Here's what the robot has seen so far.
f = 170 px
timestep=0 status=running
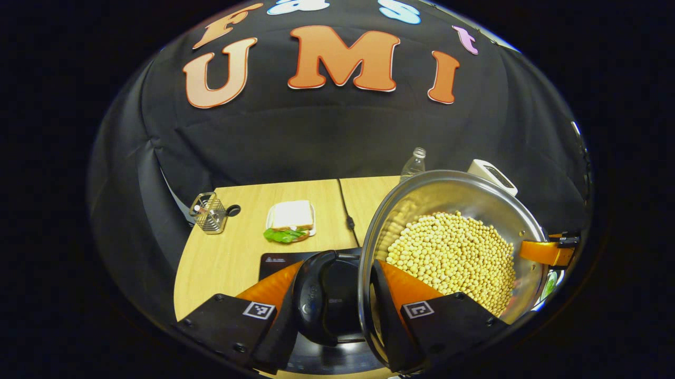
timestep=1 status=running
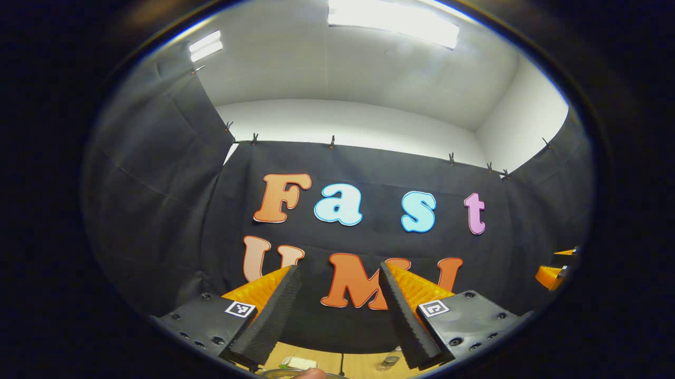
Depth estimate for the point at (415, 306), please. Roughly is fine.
68 millimetres
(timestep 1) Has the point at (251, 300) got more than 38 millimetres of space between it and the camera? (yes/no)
yes
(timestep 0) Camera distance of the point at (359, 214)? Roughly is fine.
375 millimetres
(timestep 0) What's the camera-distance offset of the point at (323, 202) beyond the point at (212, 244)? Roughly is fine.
128 millimetres
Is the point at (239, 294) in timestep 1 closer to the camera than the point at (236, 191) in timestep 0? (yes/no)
yes
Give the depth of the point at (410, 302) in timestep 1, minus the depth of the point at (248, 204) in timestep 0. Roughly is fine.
-315 millimetres
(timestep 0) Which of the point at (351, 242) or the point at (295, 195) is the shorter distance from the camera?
the point at (351, 242)
